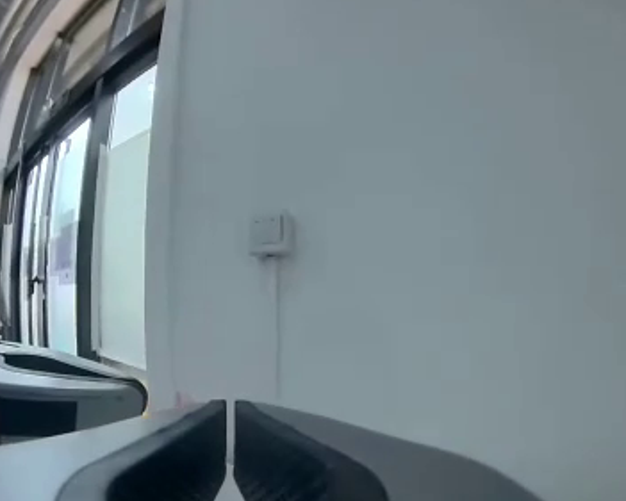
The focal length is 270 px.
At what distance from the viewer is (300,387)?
1.618ft

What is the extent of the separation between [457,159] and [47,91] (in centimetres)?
368.6

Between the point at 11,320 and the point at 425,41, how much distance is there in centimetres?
350.8

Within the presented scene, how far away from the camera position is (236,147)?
0.595m

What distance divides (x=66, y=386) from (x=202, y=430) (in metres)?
0.078

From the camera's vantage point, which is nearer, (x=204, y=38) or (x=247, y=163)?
(x=247, y=163)

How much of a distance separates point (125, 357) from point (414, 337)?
1344 millimetres

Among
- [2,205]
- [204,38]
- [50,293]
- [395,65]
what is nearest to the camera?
[395,65]

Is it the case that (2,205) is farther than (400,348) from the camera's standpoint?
Yes

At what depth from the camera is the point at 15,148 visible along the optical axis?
6.430ft

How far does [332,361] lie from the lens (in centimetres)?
48.4

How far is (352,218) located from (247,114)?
354 mm

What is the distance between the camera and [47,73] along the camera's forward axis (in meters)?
1.899

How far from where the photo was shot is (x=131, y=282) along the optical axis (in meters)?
1.112

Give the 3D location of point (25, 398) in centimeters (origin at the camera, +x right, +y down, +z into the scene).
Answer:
(-12.5, 6.9, 6.7)

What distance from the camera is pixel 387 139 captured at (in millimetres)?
504

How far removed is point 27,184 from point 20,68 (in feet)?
7.691

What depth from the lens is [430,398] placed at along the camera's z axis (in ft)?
1.398

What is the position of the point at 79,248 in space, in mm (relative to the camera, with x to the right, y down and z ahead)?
(-1308, -27, 1157)

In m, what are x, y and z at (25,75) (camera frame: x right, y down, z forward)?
(-3.850, -2.706, 2.070)

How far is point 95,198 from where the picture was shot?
124.1 centimetres

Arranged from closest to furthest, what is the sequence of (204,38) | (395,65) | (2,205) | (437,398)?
1. (437,398)
2. (395,65)
3. (204,38)
4. (2,205)
